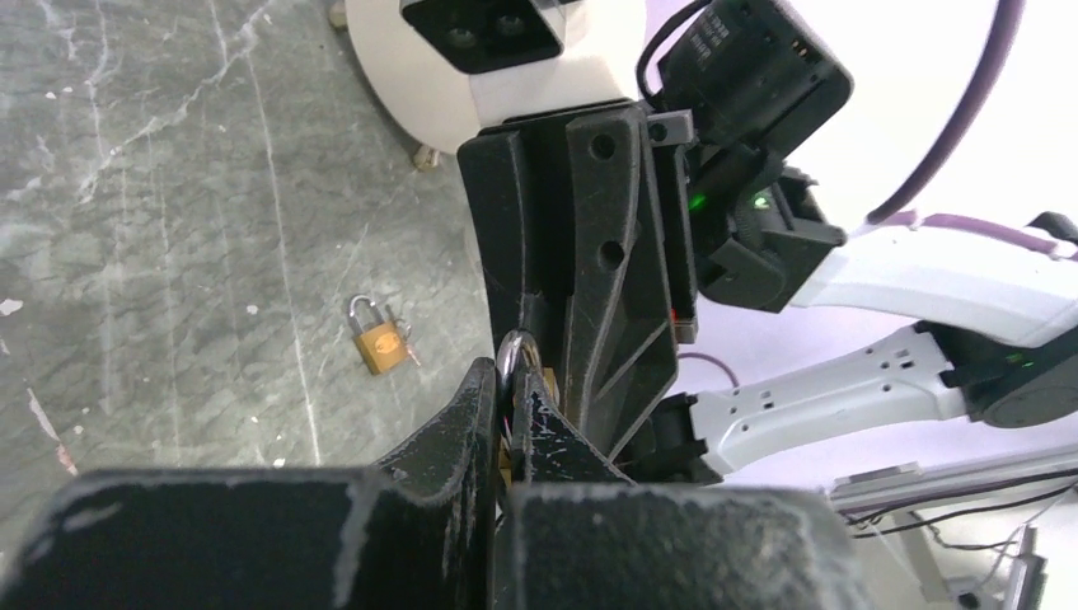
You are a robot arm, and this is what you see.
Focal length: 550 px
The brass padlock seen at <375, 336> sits 39.6cm from the camera.
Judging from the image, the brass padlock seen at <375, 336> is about 6.1cm long.
